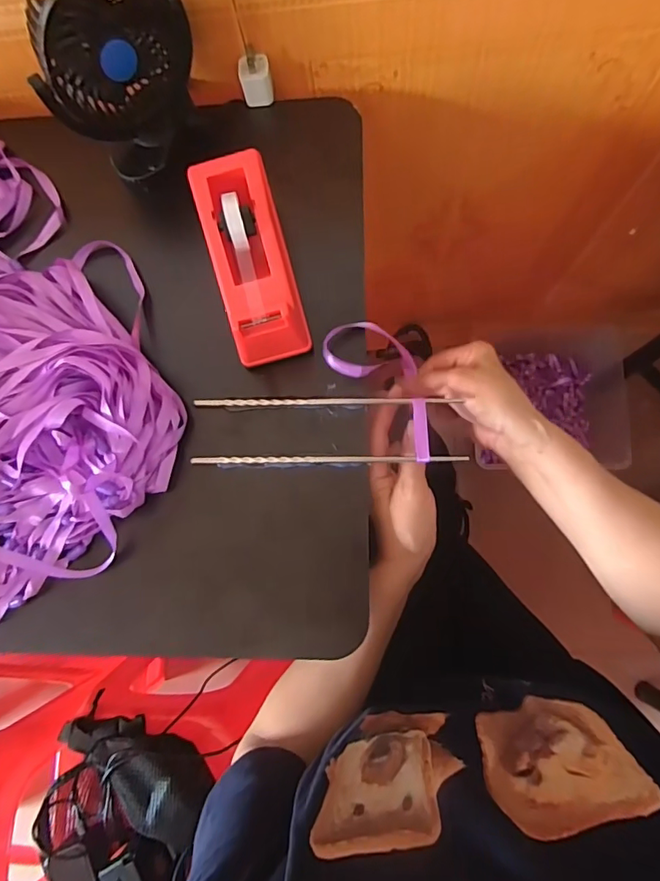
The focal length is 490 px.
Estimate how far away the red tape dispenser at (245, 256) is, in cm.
39.5
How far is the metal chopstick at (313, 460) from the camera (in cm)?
39.6
